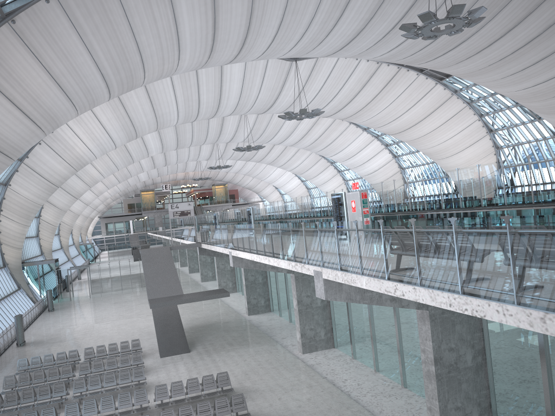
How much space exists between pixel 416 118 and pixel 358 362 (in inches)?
1437

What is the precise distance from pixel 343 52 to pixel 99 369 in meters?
25.4

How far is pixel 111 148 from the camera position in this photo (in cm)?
4421

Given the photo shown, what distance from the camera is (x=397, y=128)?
5289cm

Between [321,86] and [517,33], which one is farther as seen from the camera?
[321,86]

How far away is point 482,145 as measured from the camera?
170ft

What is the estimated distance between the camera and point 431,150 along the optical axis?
55.2 m

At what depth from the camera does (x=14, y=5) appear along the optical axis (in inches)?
744

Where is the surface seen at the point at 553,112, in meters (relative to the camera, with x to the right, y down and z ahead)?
(22.37, -7.71, 38.94)

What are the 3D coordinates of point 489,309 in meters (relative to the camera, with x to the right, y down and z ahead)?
(2.67, 1.28, 6.07)

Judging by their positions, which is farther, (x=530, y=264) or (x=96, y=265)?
(x=96, y=265)

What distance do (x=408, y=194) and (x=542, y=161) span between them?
633 centimetres

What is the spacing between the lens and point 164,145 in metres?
61.4

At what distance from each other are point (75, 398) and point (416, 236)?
15.3m

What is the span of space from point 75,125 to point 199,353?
23665mm

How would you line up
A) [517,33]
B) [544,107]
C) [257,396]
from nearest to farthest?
[257,396] < [517,33] < [544,107]

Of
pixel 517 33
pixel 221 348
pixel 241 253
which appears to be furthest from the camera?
pixel 517 33

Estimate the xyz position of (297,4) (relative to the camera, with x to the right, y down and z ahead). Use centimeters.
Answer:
(106, -1095, 2585)

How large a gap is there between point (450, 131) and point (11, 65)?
141 ft

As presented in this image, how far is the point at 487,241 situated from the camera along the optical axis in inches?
235

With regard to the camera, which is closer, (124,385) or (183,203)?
(124,385)

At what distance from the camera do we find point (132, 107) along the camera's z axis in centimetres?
3990

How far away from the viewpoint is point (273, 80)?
142 ft
